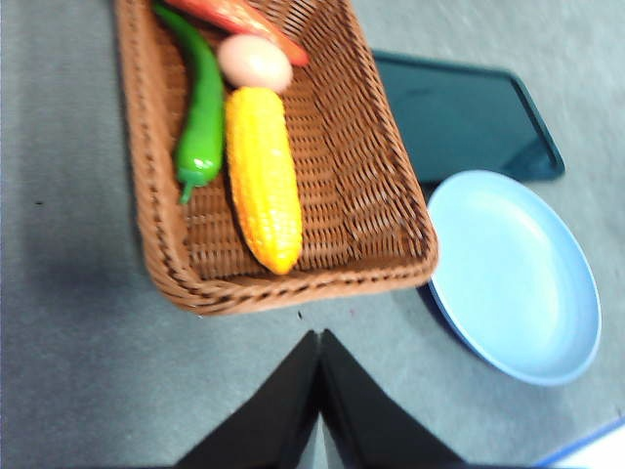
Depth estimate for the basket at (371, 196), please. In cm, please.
34.9 cm.
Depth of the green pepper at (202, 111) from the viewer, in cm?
30.6 cm.
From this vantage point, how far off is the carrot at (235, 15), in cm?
34.6 cm.
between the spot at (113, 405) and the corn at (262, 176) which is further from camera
The corn at (262, 176).
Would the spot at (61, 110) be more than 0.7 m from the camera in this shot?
Nope.
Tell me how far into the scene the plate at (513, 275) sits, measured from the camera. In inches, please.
16.9 in.
